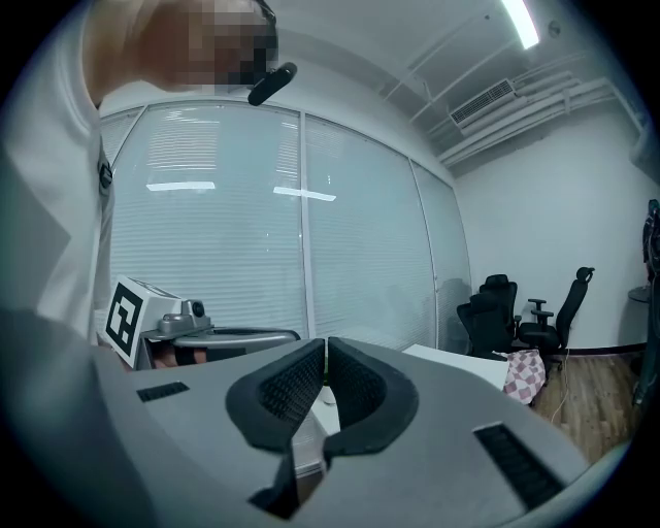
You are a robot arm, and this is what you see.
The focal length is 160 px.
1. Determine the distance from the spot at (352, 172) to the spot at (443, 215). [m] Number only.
1.278
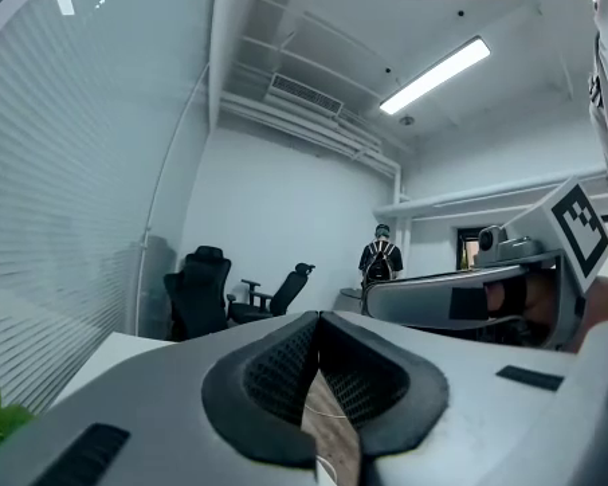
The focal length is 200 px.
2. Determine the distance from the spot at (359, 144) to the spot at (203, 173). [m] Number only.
2.127
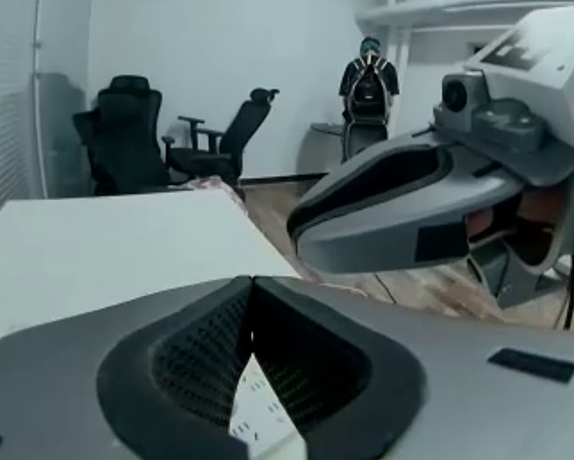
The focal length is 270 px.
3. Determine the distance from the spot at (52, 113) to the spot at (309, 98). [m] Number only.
2.415
